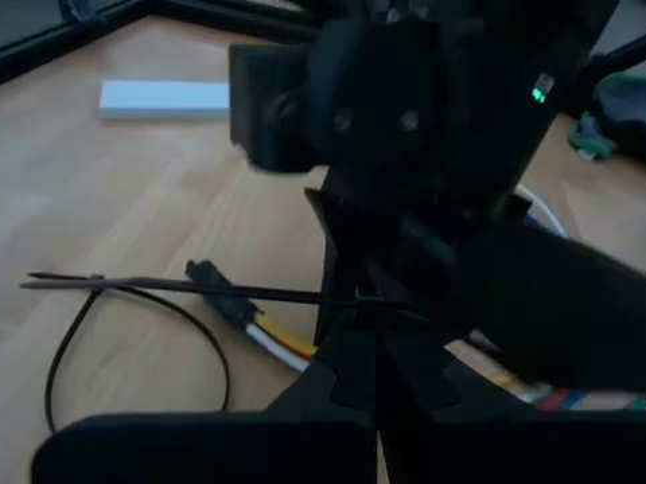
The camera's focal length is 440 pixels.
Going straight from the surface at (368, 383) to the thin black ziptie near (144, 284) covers 18.3 centimetres.
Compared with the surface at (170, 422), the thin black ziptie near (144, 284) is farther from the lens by 18.6 centimetres.
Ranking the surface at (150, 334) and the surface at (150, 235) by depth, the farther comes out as the surface at (150, 235).
